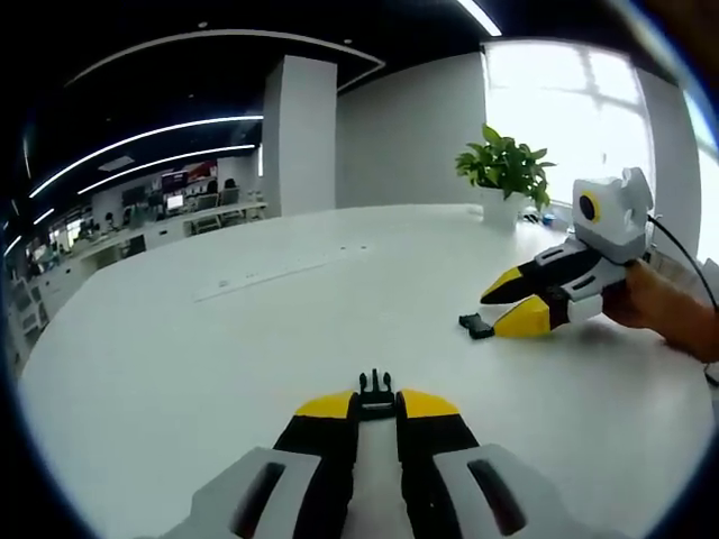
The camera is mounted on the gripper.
Q1. What is the Euclidean distance between the spot at (382,365) and the spot at (365,293) (millimeters)? Format: JSON
A1. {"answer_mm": 106}

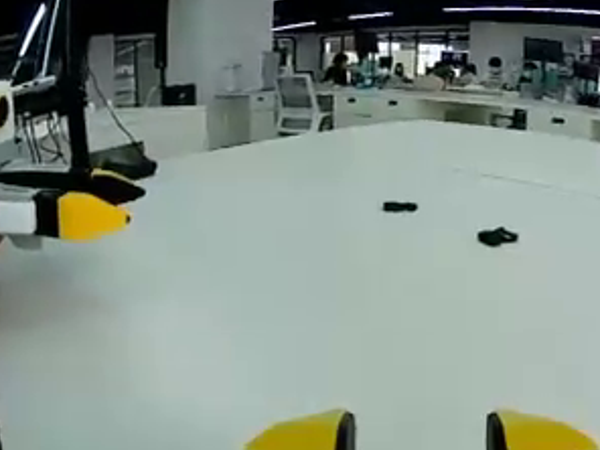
Q2. What is the Euclidean distance between the spot at (201,53) and the spot at (578,217) (millimeters)? Format: JSON
A2. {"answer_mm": 4784}

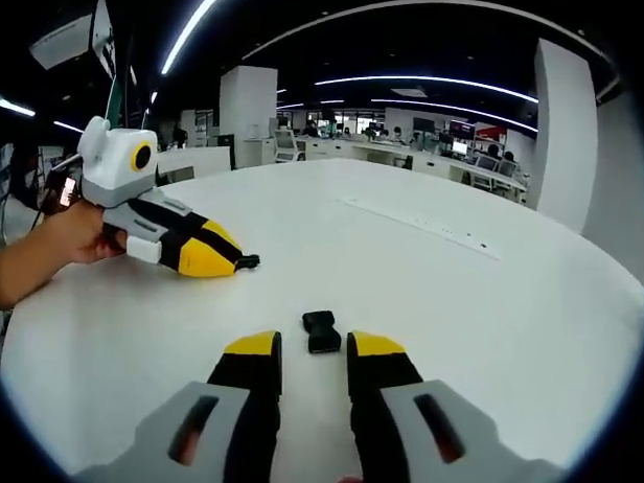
Q3. What is the Euclidean distance between the spot at (366,219) and the spot at (400,119) (millimeters)? Format: JSON
A3. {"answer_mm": 5412}

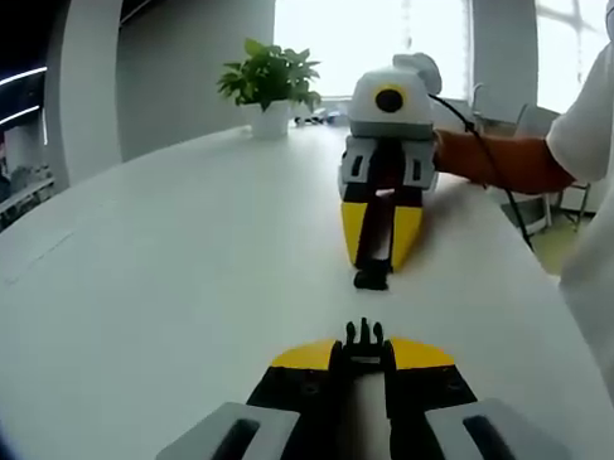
Q4. What is the Euclidean distance between the spot at (460,378) and the spot at (330,296) (millimeters)? Format: JSON
A4. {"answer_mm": 104}

